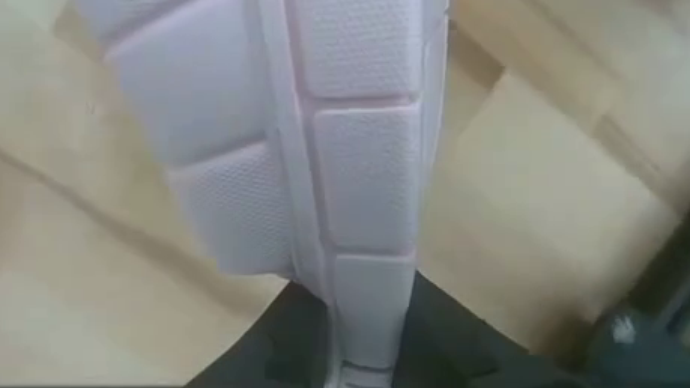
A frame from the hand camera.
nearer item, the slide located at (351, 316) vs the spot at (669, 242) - The slide located at (351, 316)
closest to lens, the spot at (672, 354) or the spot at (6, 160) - The spot at (6, 160)
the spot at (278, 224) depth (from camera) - 83 mm
